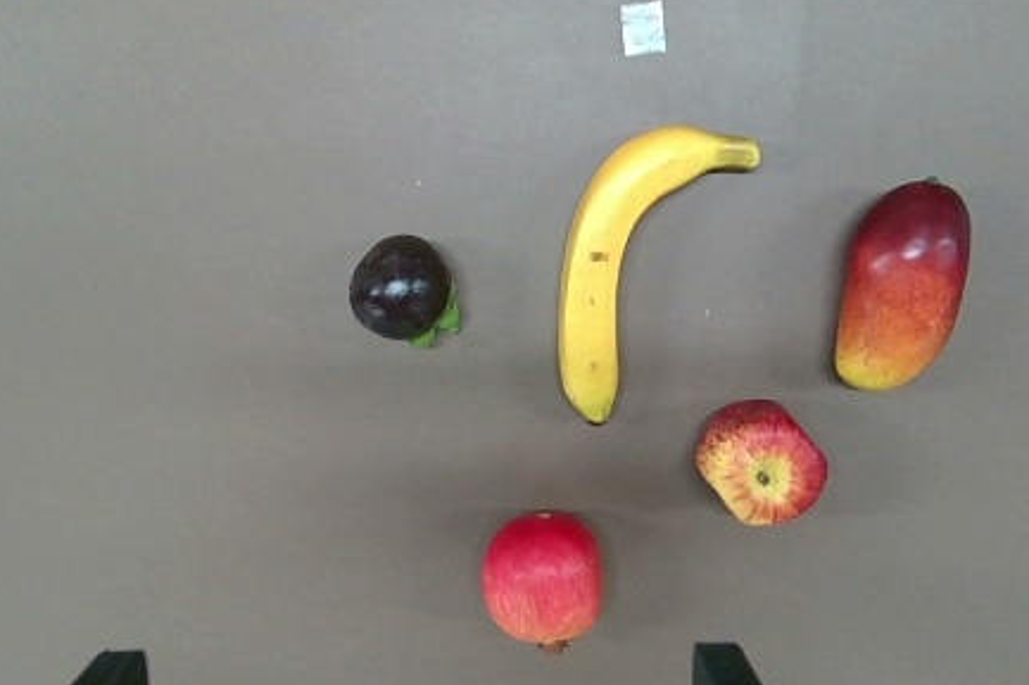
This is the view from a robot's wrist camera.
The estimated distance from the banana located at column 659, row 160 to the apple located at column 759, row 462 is 18.0 centimetres.
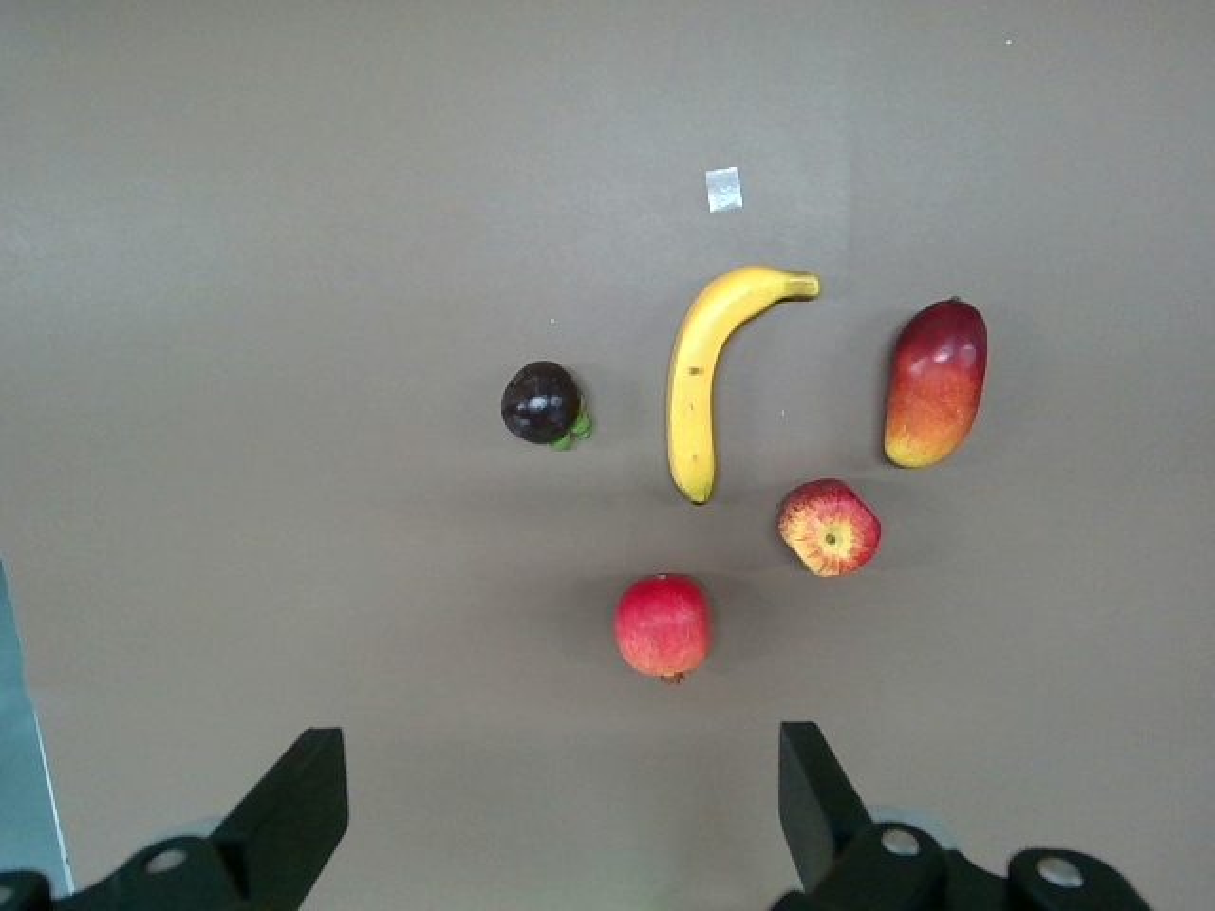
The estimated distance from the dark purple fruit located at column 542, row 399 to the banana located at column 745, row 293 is 16.7 centimetres.
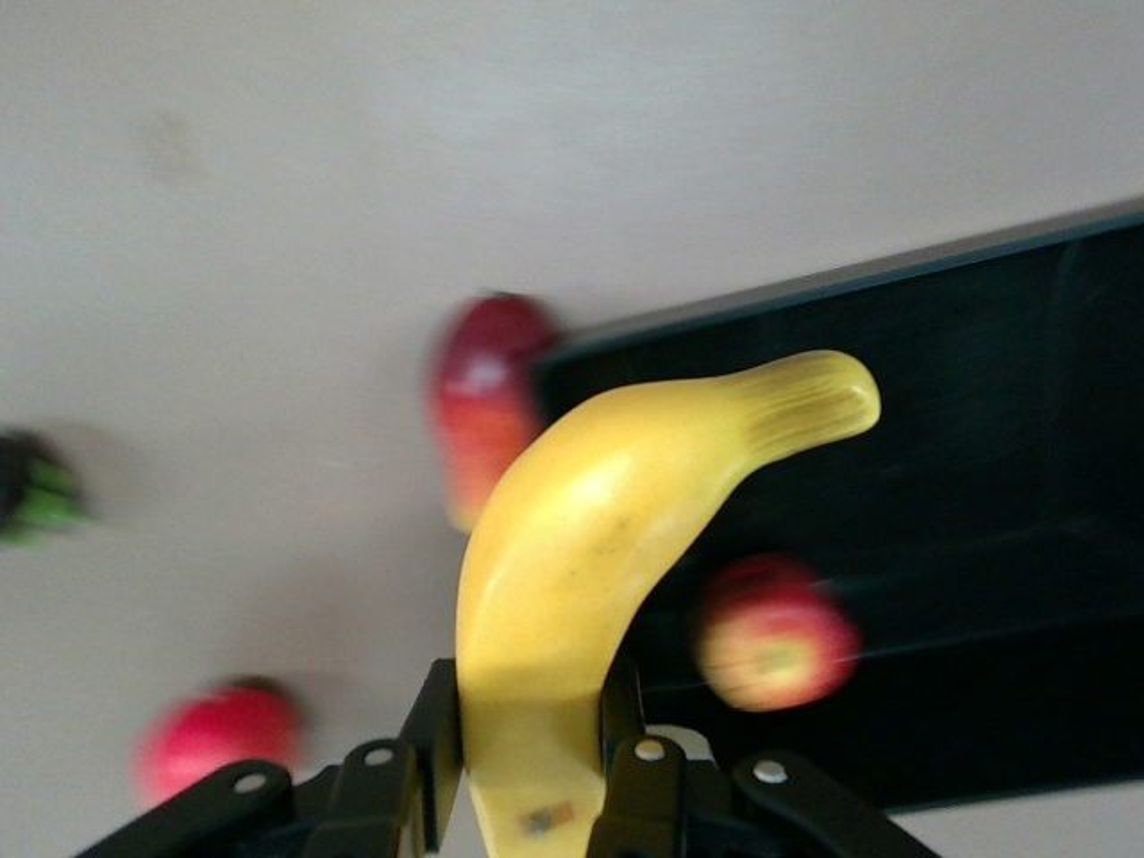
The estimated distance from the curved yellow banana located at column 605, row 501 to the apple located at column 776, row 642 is 22.6 centimetres.
